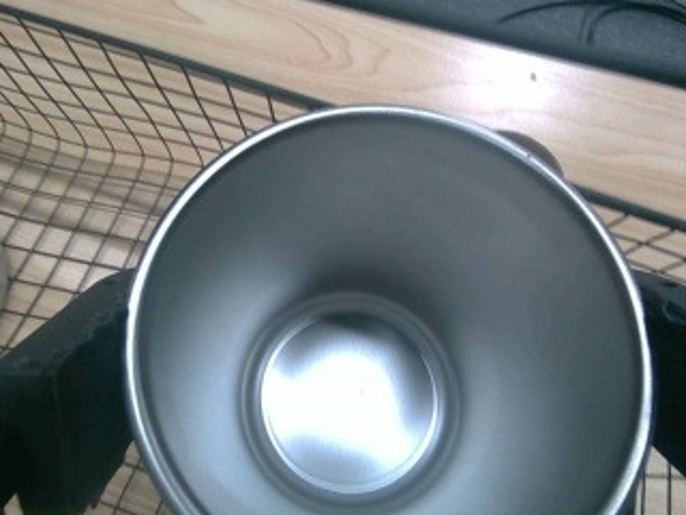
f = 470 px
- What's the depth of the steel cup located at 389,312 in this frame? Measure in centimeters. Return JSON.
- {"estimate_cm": 11.5}
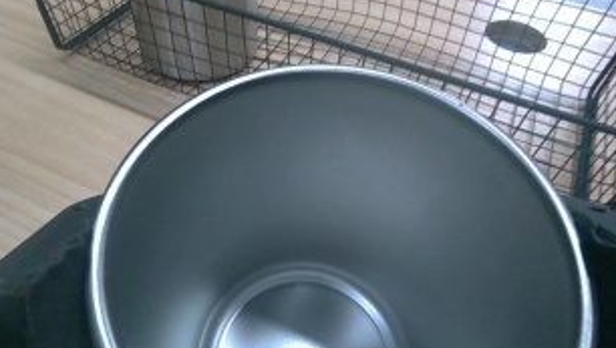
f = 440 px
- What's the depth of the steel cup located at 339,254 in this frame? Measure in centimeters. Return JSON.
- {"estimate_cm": 11.6}
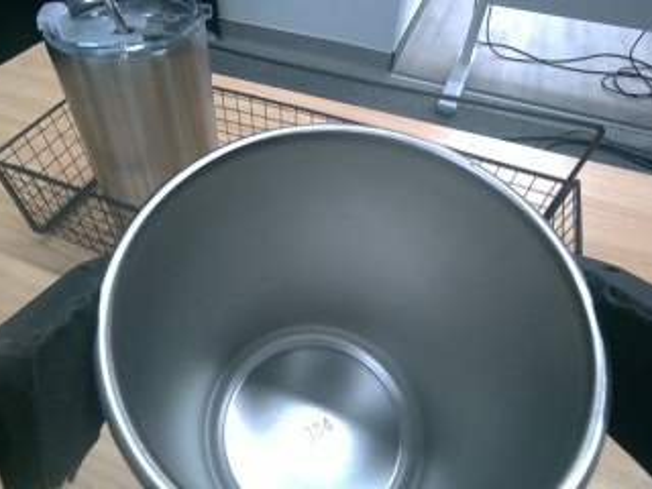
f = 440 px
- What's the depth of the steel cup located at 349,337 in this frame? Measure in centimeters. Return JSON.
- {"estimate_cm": 11.9}
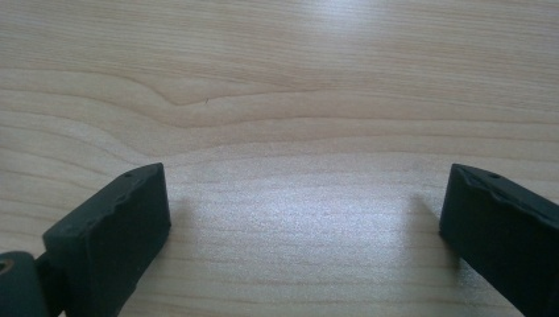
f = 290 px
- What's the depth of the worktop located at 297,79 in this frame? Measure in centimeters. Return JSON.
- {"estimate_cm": 12.6}
